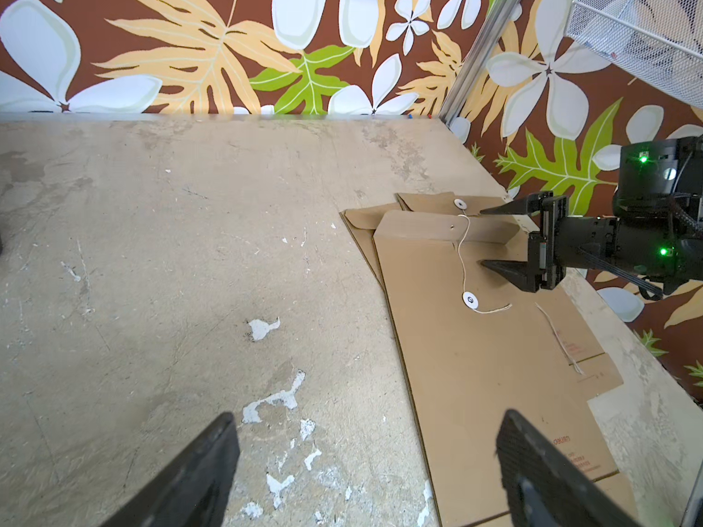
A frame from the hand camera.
Query: Work out how far the white disc at [469, 299] is from the camera's viewpoint. (Unit: centimetres)
Result: About 41.3cm.
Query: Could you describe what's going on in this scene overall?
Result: Some brown string-tie envelopes lie stacked on a worn, chipped tabletop, and a black robot gripper reaches in from the right near their flaps. Behind the table is a reddish-brown wall covered in big white flowers and yellow and green leaves. The dark fingers of another gripper show at the bottom of the view.
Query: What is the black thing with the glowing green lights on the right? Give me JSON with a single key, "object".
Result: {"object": "robot arm with a gripper"}
Query: Order the spot at [440, 312] and the spot at [563, 128] by distance to the camera: which is closest?
Result: The spot at [440, 312] is the nearer one.
Query: Out of the spot at [301, 326] and the spot at [105, 124], which is closer in?
Result: The spot at [301, 326], it seems.
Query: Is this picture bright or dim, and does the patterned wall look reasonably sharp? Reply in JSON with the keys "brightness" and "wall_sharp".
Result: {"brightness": "bright", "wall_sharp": true}
